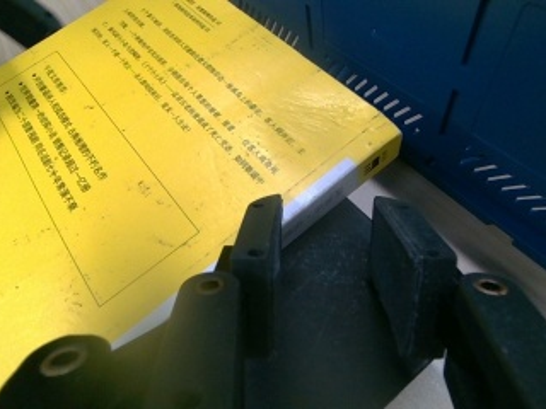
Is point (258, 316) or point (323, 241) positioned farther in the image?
point (323, 241)

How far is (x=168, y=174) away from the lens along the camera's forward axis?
103 mm

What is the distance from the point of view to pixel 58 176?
0.110m

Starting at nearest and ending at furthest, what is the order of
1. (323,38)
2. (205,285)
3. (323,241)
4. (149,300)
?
(205,285) → (149,300) → (323,241) → (323,38)

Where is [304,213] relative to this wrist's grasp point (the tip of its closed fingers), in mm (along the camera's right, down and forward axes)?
(-7, -4, -18)

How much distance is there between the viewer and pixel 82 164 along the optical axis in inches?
4.39

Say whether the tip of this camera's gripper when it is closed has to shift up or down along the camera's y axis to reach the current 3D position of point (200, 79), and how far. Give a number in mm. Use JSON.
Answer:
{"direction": "up", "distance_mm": 50}

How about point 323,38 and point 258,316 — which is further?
point 323,38

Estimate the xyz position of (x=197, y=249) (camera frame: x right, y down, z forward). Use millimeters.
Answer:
(-18, 11, 91)

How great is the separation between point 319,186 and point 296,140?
1.6 cm

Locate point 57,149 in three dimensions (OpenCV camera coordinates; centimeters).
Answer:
(-6.7, -1.7, 11.8)

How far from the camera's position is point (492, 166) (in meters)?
0.137

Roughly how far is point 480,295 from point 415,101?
107 millimetres

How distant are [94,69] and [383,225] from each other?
126 millimetres

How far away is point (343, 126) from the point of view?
0.101 m

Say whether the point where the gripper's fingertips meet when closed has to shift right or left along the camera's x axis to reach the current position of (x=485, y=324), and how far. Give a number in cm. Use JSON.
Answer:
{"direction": "right", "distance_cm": 1.9}

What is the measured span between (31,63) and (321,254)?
14.1 centimetres

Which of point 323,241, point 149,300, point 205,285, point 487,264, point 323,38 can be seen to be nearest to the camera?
point 205,285

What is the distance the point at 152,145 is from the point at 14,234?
4.3 cm

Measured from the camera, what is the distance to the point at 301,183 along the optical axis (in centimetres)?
9.5

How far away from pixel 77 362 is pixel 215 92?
9.0 centimetres

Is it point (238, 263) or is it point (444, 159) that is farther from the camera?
point (444, 159)

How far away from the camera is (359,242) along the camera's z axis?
109 mm

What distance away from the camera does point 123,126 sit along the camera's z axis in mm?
120

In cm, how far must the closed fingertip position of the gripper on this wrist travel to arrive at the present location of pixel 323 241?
0.6

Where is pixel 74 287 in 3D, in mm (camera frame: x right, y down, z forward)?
(-48, 20, 91)

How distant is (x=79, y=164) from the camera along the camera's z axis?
112 millimetres
